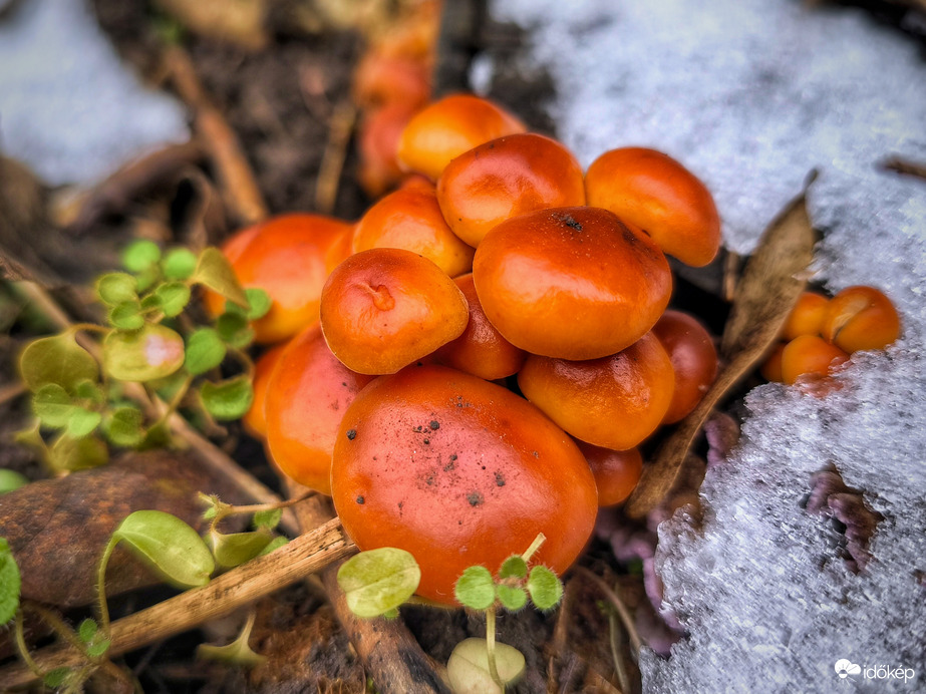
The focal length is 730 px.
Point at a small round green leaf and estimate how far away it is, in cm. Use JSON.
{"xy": [168, 547], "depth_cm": 10.6}
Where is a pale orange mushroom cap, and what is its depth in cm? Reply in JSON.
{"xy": [571, 283], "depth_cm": 9.5}
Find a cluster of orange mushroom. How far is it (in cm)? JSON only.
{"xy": [483, 339], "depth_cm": 10.9}
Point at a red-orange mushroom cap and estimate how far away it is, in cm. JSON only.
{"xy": [457, 475], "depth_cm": 9.9}
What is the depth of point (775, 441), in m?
0.115
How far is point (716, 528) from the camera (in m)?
0.113
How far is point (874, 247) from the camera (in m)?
0.130
